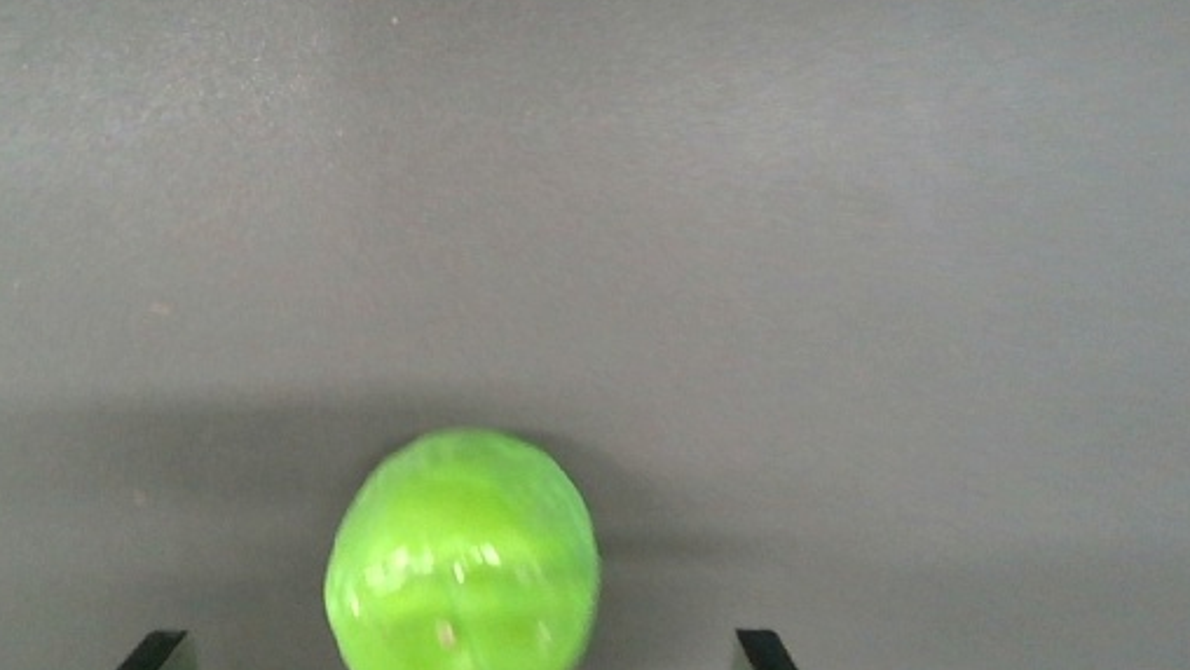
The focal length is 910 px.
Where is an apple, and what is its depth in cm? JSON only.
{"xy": [464, 584], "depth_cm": 20.0}
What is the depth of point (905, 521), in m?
0.269
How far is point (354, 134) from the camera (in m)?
0.270
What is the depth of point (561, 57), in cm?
26.3
